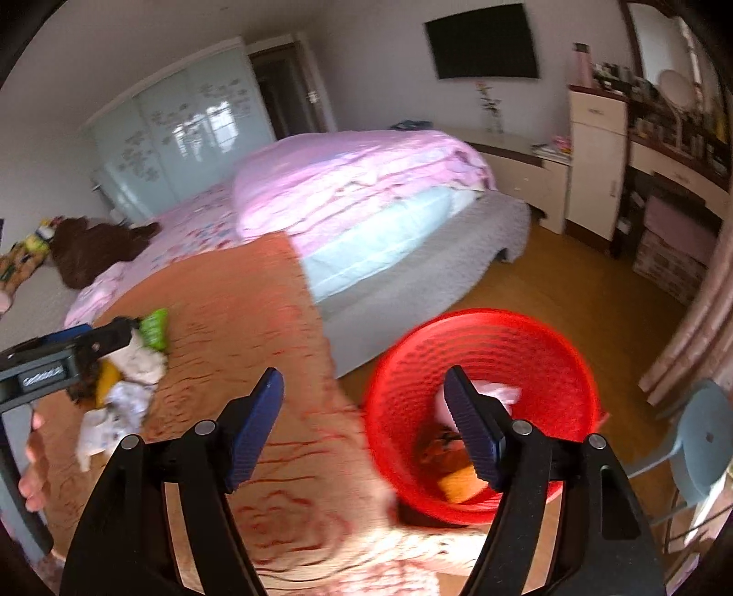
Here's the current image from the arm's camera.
farther from viewpoint the spot at 533,121 vs the spot at 169,115	the spot at 169,115
the spot at 278,78 vs the spot at 232,77 nearer	the spot at 232,77
the spot at 225,131 depth value	2.7 meters
line length the spot at 533,121 to the spot at 225,131	3.3 meters
range to the spot at 134,343	0.2 meters
